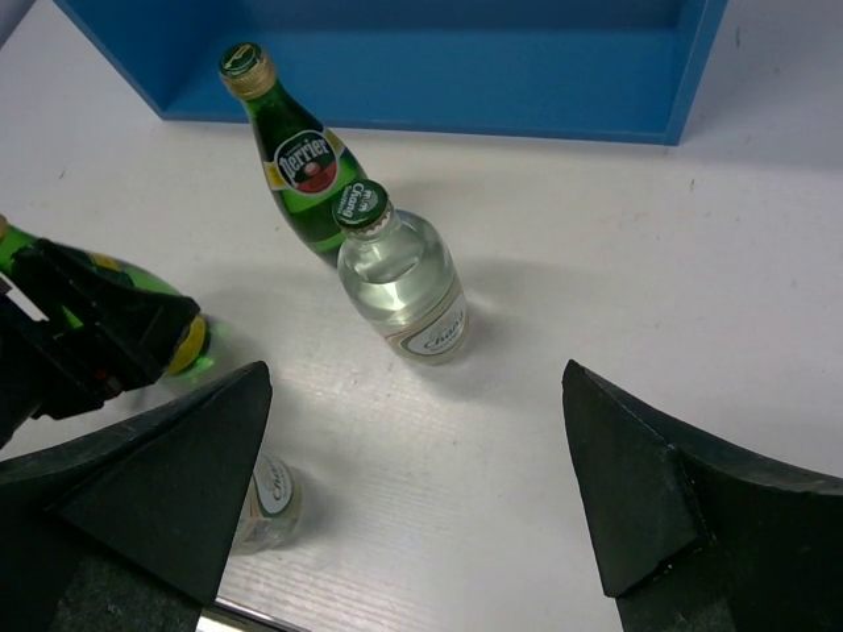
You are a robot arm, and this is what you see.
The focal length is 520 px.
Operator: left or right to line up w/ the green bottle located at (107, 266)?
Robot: Left.
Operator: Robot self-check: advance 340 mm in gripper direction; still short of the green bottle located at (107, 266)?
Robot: No.
